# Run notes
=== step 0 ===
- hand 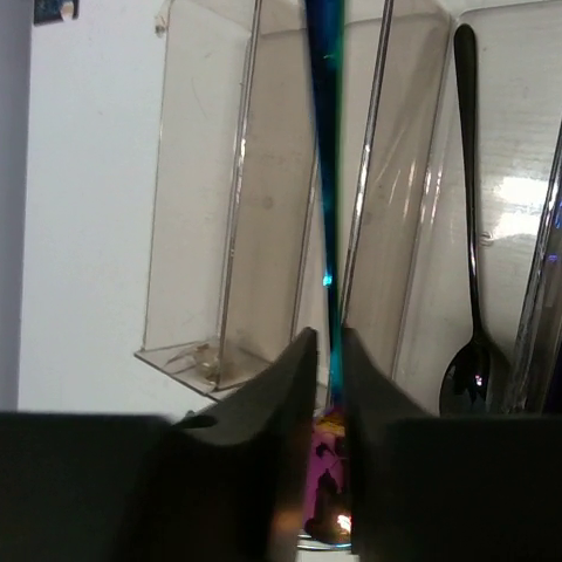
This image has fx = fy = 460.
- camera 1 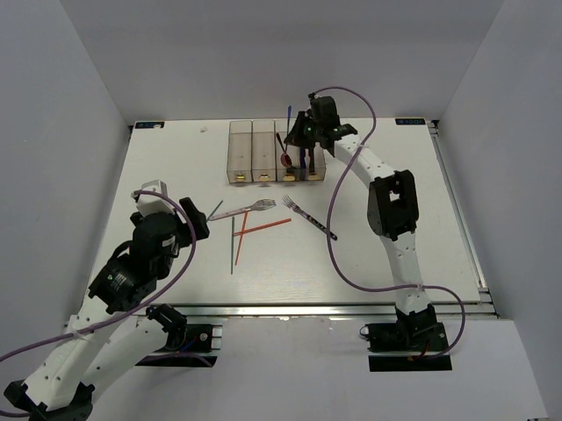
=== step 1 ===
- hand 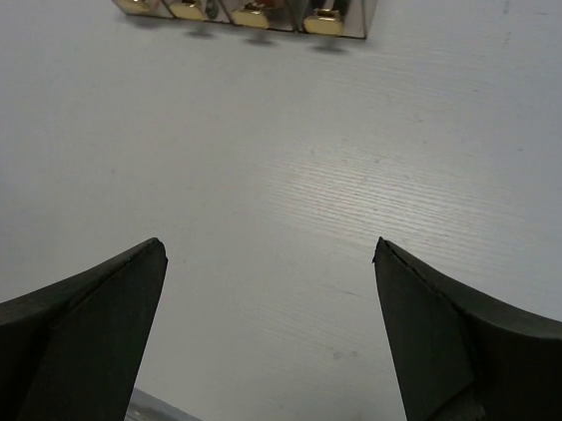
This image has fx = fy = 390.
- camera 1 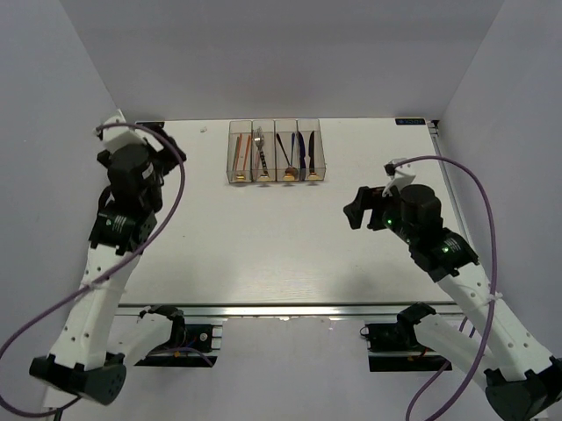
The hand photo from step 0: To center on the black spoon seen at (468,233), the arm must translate right.
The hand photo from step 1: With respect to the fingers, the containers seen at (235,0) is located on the left.
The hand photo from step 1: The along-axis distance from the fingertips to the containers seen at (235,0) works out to 13.4 inches.
